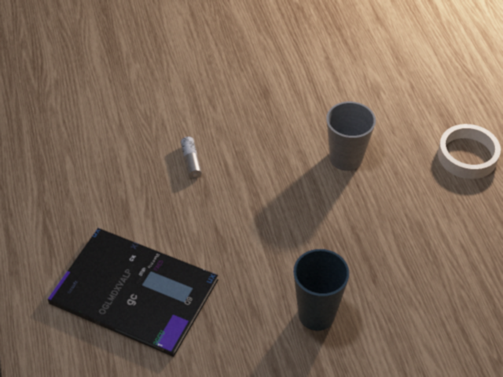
Looking through the camera, the point at (53,258) is about 1.26 metres away.
By my estimate, the book at pixel (134,290) is 1.22 metres from the camera.
The actual distance between the book at pixel (134,290) and the cup at pixel (349,124) is close to 0.42 metres.
The depth of the cup at pixel (349,124) is 1.36 metres.
In this image, the depth of the point at (324,326) is roughly 1.18 metres.
Between the point at (416,364) and the point at (479,167), the one more in the foreground is the point at (416,364).
In this image, the depth of the point at (346,170) is roughly 1.36 metres.
The straight-line distance between the point at (416,364) and the point at (346,170) is 0.34 metres.
